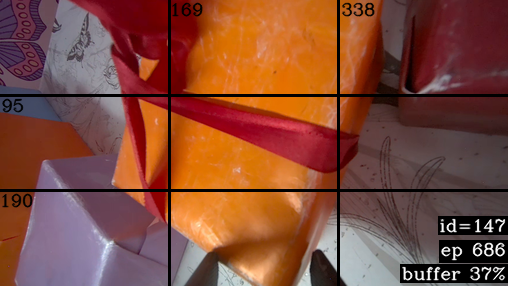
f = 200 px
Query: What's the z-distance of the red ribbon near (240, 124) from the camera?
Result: 3.5 inches
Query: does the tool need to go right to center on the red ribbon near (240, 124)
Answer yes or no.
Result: No
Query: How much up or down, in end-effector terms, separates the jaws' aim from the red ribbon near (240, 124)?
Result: Up 2.3 inches
